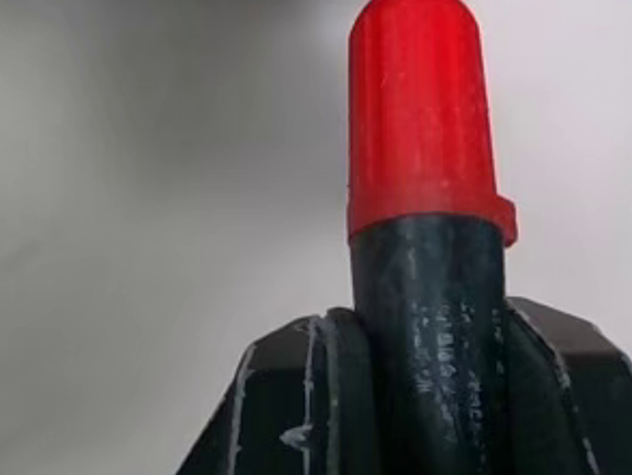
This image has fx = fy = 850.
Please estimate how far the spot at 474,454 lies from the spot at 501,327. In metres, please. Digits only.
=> 0.015
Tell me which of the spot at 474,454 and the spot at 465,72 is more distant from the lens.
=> spot at 465,72
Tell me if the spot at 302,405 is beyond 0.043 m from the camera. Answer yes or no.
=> Yes
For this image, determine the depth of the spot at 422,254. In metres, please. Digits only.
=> 0.088
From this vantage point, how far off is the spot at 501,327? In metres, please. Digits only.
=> 0.087
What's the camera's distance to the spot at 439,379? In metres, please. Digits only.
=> 0.082
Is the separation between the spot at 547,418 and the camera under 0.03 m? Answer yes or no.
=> No
